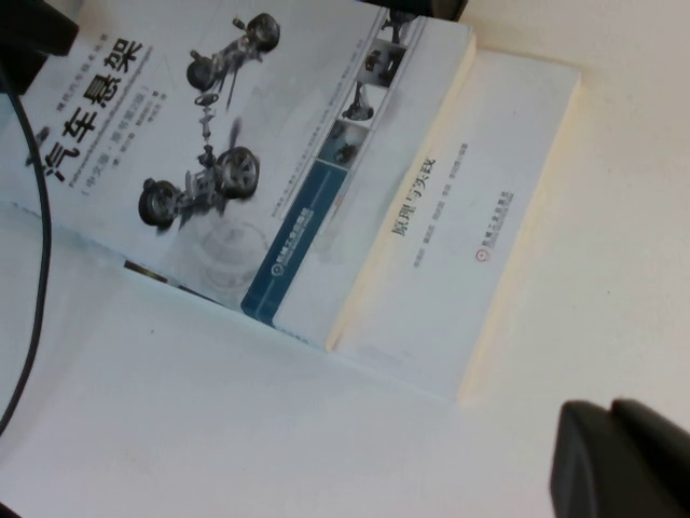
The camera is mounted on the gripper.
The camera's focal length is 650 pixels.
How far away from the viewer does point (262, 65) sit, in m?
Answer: 0.384
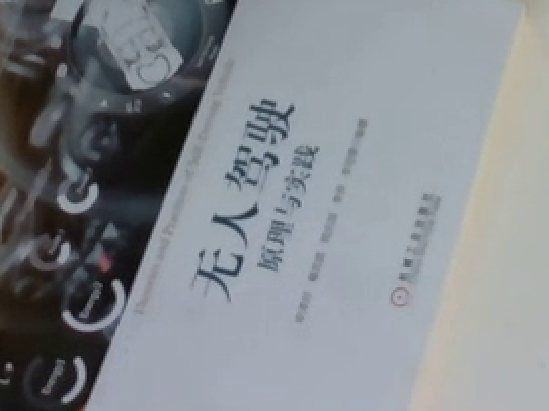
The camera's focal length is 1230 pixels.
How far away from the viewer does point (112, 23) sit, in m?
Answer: 0.473
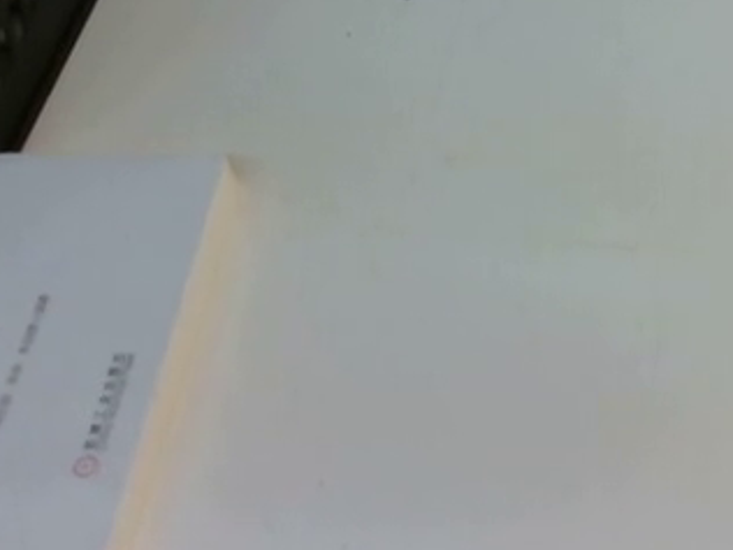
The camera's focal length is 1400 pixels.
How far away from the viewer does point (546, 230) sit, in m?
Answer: 0.435
